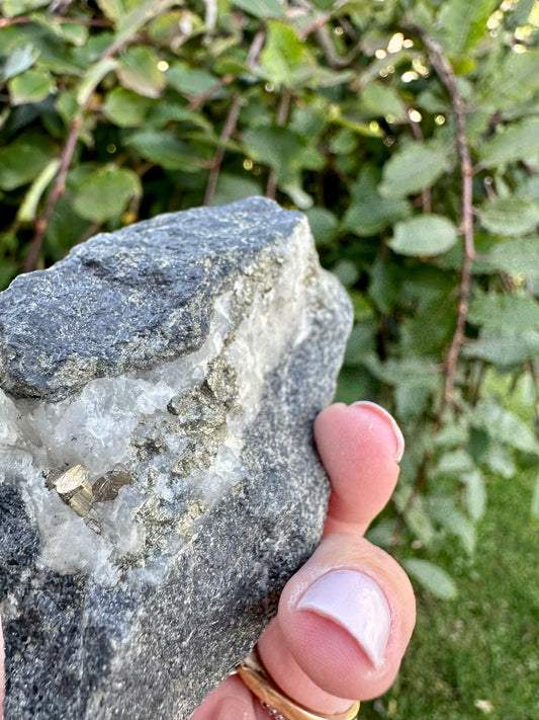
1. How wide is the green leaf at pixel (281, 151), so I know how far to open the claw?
I'd say 3.3 centimeters.
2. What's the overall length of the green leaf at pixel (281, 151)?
Estimated 5.2 centimeters.
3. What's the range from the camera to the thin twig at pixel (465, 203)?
That's 61.1 centimeters.
